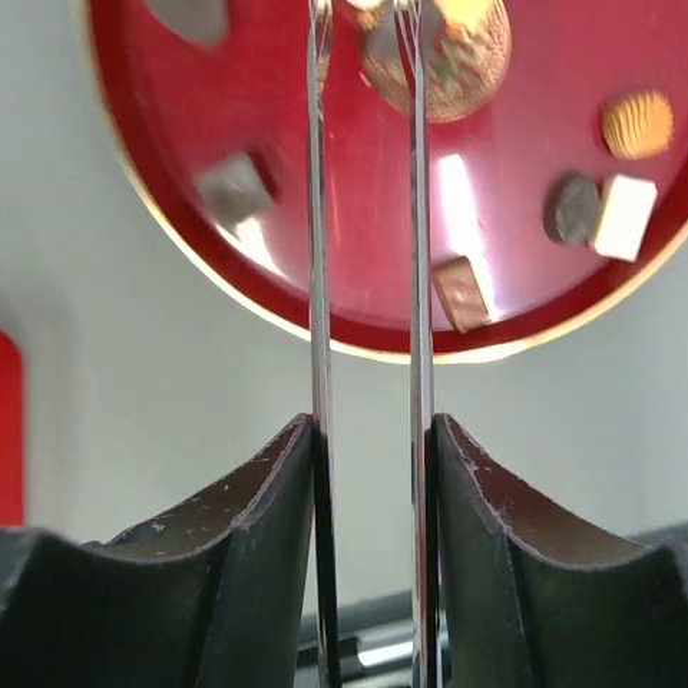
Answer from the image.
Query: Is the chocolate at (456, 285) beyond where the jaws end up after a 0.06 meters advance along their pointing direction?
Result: Yes.
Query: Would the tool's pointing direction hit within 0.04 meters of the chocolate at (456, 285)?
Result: No.
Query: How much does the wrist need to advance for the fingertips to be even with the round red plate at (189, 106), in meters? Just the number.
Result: 0.173
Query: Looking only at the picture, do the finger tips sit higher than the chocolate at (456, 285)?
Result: No.
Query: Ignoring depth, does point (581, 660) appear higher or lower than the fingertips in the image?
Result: Lower.
